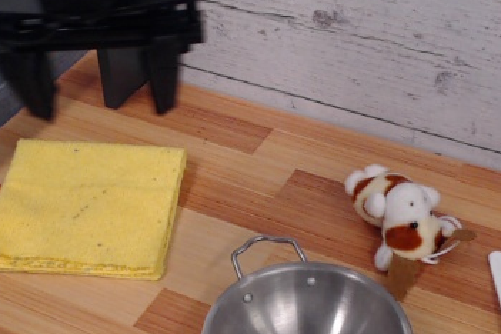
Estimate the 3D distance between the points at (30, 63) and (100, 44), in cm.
3.2
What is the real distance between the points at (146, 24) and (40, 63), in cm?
5.8
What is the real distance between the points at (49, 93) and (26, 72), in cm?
3.3
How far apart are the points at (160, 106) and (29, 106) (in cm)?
6.1
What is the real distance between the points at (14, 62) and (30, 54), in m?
0.007
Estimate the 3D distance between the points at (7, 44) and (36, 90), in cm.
2.9
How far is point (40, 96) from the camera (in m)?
0.40
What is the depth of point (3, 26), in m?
0.37
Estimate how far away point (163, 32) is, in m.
0.38
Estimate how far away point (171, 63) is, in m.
0.39
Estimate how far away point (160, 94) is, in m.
0.41
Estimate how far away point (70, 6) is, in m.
0.36
